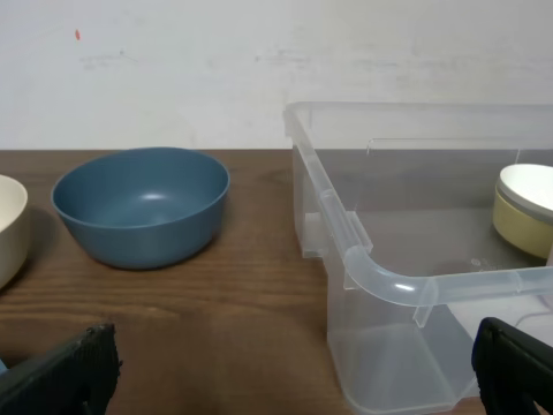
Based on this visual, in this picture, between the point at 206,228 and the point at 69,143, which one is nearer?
the point at 206,228

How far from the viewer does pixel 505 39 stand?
0.558 metres

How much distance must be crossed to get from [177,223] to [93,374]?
0.834ft

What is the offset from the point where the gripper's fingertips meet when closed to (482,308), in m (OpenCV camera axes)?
(0.101, 0.017, 0.089)

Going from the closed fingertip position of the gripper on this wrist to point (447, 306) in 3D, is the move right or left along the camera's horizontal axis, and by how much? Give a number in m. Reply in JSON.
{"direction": "right", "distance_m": 0.082}

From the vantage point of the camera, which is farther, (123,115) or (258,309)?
(123,115)

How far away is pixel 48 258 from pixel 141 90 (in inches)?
11.46

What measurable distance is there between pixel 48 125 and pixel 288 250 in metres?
0.435

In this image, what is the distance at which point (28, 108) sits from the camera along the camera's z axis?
560 mm

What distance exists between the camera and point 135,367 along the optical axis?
10.87 inches

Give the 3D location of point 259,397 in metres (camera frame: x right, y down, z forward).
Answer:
(-0.011, 0.131, 0.258)

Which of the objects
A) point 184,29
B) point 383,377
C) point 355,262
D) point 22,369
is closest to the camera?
point 22,369

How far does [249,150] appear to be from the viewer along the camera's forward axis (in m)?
0.619

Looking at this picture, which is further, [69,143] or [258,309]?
[69,143]

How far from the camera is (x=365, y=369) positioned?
218 millimetres

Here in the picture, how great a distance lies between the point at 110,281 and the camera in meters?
0.350

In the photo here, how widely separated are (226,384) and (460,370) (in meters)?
0.155

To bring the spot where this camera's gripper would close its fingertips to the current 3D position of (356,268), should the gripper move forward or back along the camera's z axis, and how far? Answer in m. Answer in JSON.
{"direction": "forward", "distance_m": 0.079}

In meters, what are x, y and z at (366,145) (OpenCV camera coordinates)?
(0.102, -0.070, 0.420)

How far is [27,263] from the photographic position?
0.369 m

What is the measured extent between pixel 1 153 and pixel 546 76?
0.872 metres

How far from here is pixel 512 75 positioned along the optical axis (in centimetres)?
58.9

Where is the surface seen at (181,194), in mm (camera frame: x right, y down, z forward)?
(-114, -16, 456)

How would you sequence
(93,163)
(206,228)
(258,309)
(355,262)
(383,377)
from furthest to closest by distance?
(93,163)
(206,228)
(258,309)
(383,377)
(355,262)

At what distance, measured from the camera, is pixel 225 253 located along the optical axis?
39.1 centimetres

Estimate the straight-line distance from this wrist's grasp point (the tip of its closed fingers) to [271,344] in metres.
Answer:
0.215

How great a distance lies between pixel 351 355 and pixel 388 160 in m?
0.265
